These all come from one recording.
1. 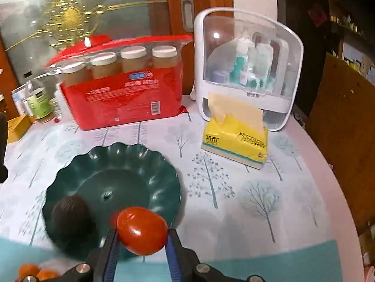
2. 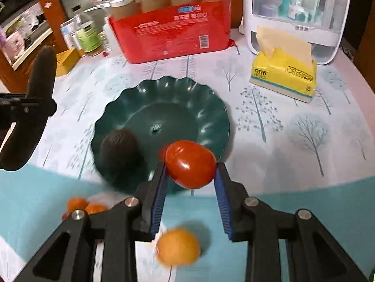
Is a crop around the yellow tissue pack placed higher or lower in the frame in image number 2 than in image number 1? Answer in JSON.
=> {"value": "higher"}
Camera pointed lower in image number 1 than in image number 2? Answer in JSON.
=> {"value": "no"}
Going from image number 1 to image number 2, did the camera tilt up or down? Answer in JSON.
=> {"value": "down"}
